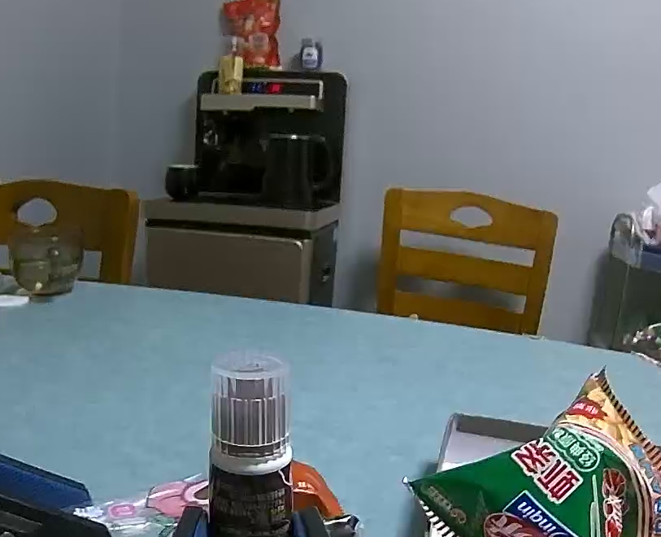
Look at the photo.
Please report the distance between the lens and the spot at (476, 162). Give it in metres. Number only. 1.592
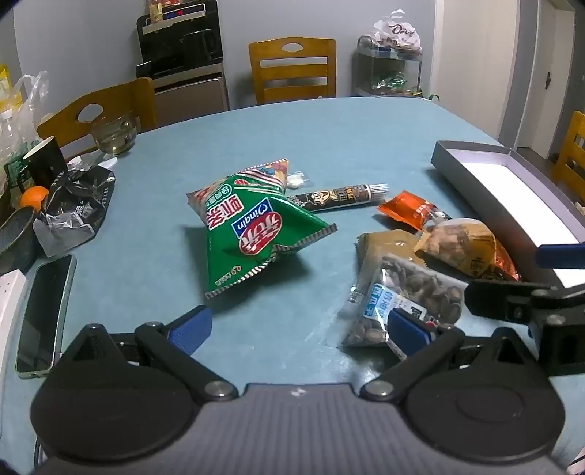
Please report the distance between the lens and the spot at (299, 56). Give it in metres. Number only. 1.126
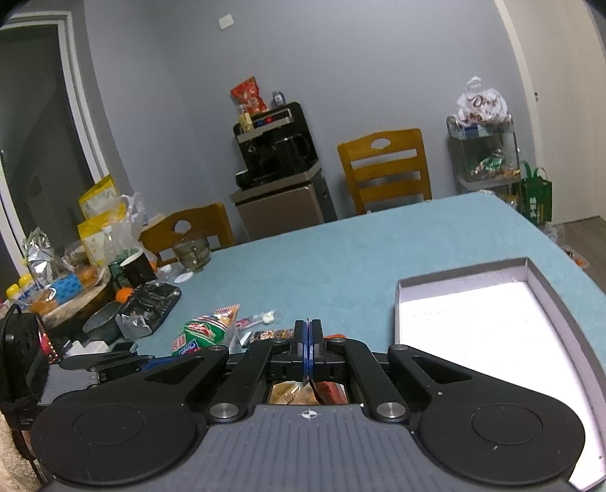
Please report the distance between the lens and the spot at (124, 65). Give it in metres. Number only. 1.026
